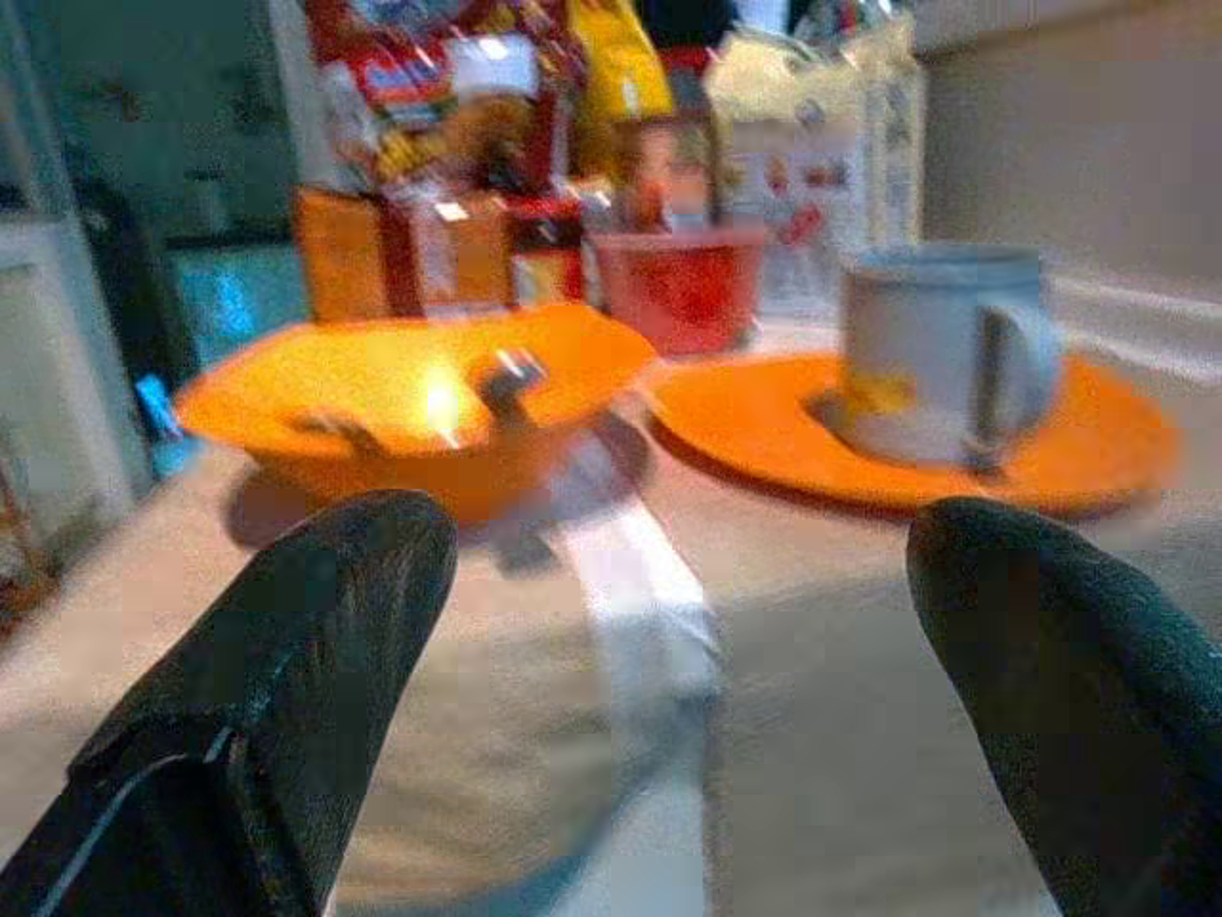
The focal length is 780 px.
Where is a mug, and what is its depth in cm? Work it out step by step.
Pixel: (951, 348)
Endpoints: (845, 348), (1058, 361)
Apparent span = sqrt((1058 - 845)^2 + (361 - 348)^2) = 213 px
Real span: about 8.1 cm
Distance from the camera = focal length * real span / apparent span = 780 * 8.1 / 213 = 29.7 cm
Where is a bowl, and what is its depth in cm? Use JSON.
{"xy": [396, 402], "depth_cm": 36.8}
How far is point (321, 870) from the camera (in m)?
0.071
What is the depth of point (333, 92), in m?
0.568
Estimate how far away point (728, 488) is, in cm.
31.9
